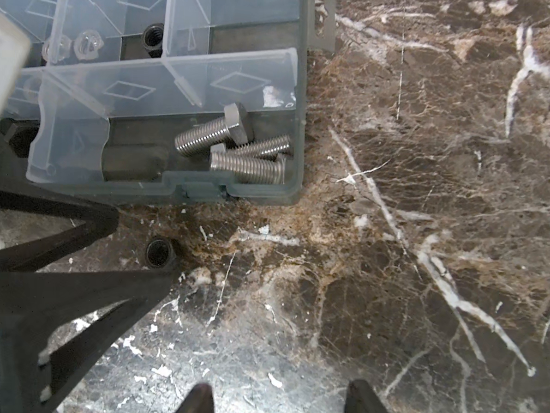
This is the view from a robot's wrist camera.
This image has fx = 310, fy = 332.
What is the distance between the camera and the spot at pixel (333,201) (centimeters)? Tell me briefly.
That's 19.9cm.
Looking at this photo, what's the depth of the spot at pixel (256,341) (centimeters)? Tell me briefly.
19.0cm from the camera.
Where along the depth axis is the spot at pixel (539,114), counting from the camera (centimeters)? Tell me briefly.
18.7cm or so.
